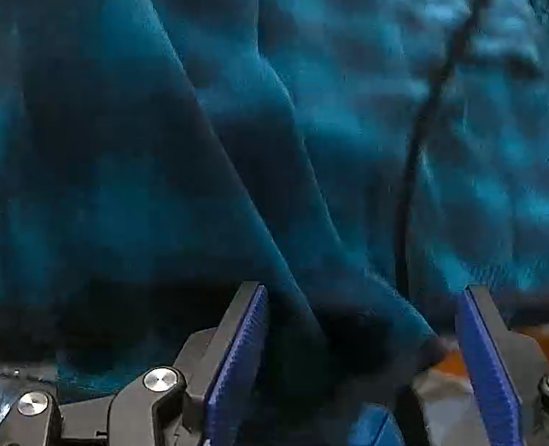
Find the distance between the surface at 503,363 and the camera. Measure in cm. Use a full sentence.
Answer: The depth of the surface at 503,363 is 8.3 cm.
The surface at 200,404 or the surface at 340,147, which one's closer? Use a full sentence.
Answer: Of the surface at 340,147 and the surface at 200,404, nearest the camera position is the surface at 200,404.
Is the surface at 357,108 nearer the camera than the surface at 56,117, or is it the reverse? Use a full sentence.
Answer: Out of the surface at 357,108 and the surface at 56,117, closest to the camera is the surface at 56,117.
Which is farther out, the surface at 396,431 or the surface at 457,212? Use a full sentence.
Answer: For the surface at 396,431 versus the surface at 457,212, the deeper object is the surface at 396,431.
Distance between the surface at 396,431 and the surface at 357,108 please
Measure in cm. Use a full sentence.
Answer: In the real scene, the surface at 396,431 and the surface at 357,108 are separated by 33.1 cm, point to point.
